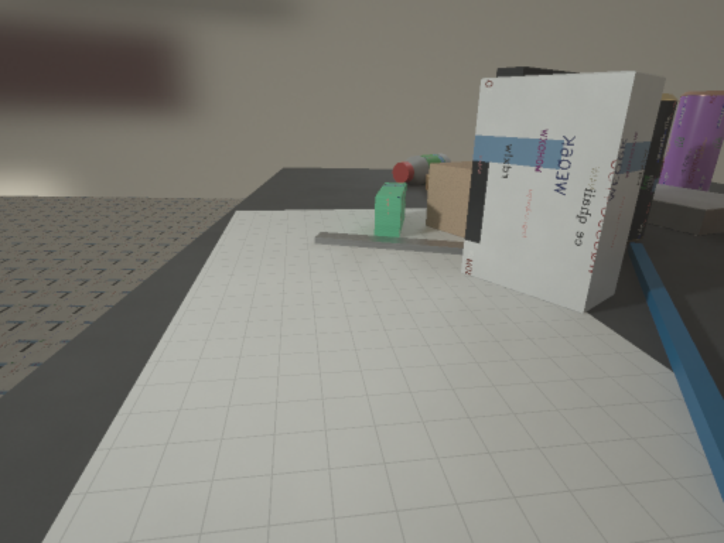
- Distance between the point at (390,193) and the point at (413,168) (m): 0.256
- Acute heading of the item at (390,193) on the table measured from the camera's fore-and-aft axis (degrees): 9
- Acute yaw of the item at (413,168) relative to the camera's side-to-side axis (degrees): 45
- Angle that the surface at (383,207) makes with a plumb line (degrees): 0
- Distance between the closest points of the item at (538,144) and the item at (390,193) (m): 0.089
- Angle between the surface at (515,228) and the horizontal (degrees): 90
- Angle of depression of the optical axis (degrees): 20
